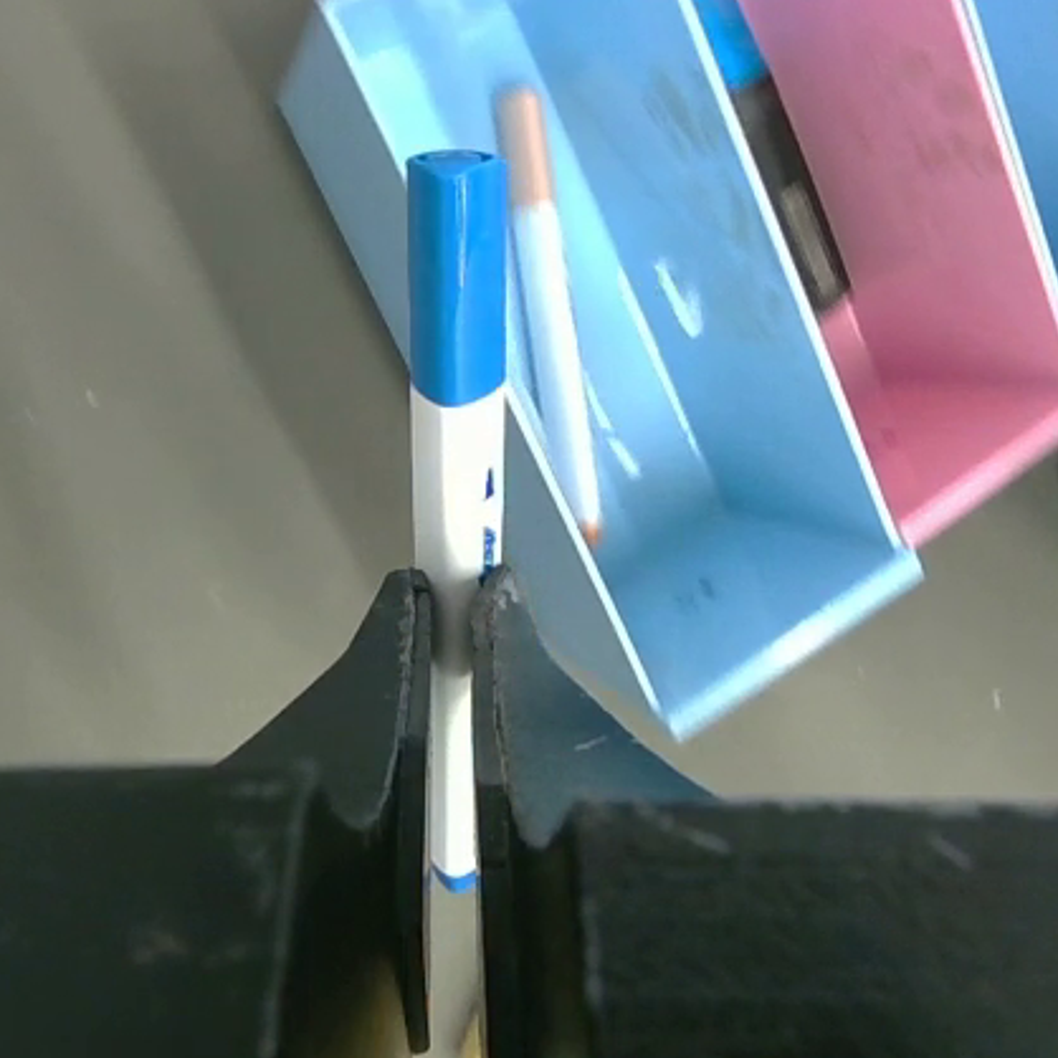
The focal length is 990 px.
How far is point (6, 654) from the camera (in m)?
0.23
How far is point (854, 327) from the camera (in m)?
0.32
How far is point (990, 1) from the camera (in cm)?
30.3
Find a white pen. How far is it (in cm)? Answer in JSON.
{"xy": [454, 188], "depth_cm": 11.4}
